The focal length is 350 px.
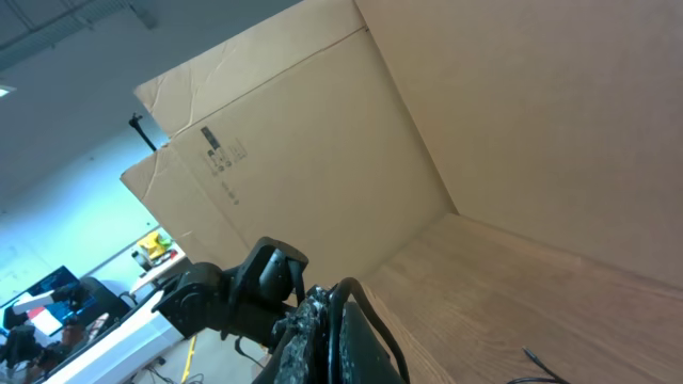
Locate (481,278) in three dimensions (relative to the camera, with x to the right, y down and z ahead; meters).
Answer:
(0.344, 0.213, 0.833)

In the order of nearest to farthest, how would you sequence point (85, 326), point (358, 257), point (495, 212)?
1. point (495, 212)
2. point (358, 257)
3. point (85, 326)

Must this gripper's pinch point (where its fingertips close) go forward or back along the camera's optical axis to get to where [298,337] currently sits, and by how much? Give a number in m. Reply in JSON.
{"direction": "back", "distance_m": 0.025}

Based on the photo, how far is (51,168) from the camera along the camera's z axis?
3.072m

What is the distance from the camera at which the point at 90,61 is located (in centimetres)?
302.6

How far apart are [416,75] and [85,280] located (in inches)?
146.88

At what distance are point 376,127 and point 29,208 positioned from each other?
3531mm

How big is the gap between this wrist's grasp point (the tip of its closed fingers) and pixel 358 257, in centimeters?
104.2

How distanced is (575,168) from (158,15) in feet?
11.875

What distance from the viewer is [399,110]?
108.0cm

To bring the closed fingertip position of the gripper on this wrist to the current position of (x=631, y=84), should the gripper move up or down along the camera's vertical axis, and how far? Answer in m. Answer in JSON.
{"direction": "up", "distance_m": 0.174}

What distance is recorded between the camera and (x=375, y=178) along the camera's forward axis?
1092mm

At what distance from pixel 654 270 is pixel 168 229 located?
105.7cm

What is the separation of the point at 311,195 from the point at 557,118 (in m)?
0.660

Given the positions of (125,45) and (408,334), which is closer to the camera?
(408,334)

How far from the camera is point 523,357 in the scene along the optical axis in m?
0.613

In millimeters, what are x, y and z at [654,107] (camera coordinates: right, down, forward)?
(407, -108, 443)

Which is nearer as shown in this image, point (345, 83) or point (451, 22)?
point (451, 22)

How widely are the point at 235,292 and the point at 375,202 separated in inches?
28.84

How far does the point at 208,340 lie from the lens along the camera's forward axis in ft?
10.382

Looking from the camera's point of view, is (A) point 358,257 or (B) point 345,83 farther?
(A) point 358,257

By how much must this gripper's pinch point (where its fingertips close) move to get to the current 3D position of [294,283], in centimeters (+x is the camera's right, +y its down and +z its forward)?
(-5.6, 8.0, 33.5)

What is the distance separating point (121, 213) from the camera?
332.1 centimetres

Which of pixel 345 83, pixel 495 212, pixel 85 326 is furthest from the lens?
pixel 85 326

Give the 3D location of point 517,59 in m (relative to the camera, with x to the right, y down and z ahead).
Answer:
(0.301, -0.223, 0.583)

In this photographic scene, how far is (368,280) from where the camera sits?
3.600ft

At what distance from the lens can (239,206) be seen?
3.213 feet
